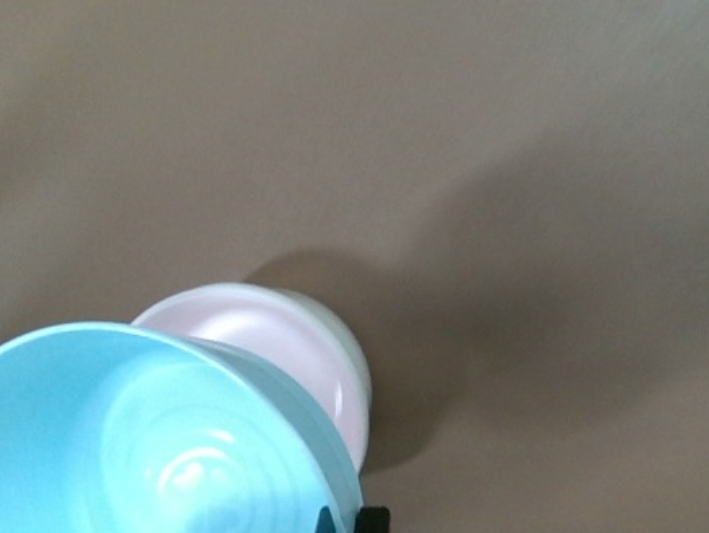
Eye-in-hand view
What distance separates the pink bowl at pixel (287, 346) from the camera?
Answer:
Estimated at 0.275 metres.
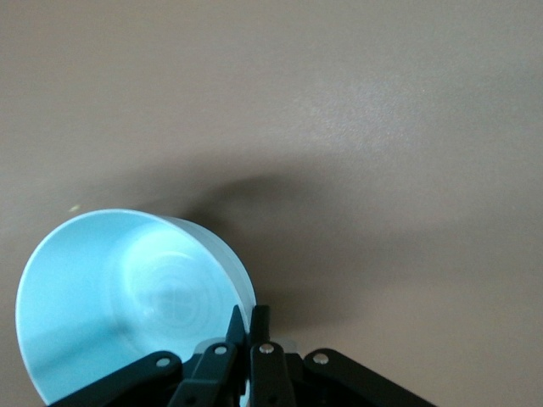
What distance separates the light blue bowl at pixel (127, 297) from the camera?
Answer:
Estimated at 0.179 metres.
